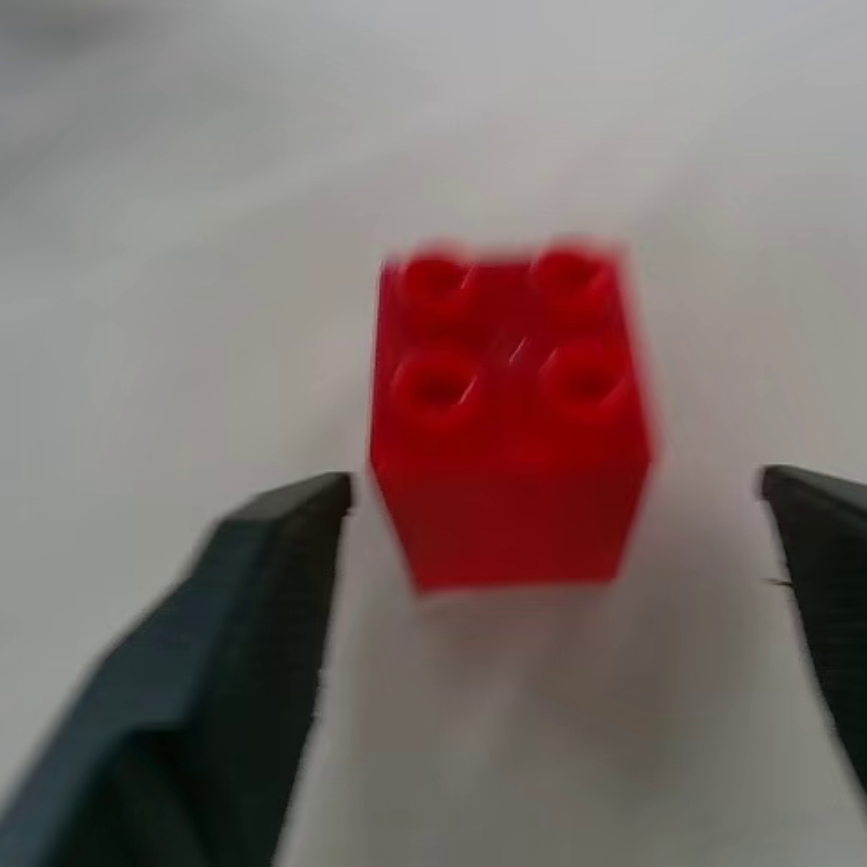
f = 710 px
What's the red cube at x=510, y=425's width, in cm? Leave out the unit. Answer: 3.5
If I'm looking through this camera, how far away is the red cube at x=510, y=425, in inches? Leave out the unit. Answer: 3.7
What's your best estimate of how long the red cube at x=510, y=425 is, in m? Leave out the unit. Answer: 0.052
